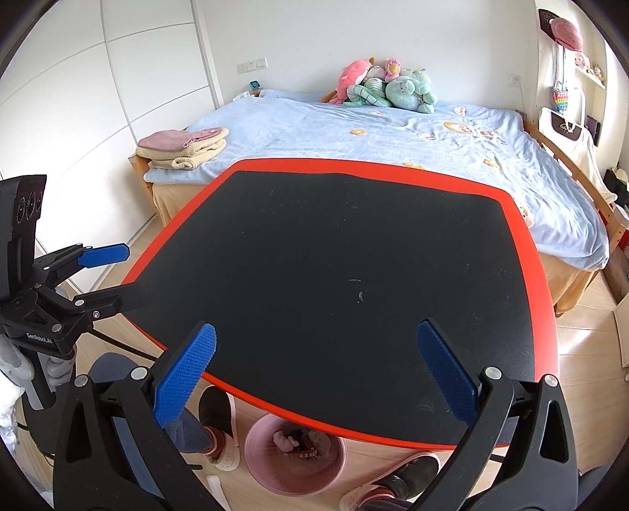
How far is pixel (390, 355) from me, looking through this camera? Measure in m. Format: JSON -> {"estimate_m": 0.236}
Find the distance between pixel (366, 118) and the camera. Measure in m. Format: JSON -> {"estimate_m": 0.980}
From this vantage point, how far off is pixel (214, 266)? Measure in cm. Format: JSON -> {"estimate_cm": 35.7}
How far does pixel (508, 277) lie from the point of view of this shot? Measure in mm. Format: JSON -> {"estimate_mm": 271}
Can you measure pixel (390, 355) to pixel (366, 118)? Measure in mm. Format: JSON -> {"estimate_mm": 1061}
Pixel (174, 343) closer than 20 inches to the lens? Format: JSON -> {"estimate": true}
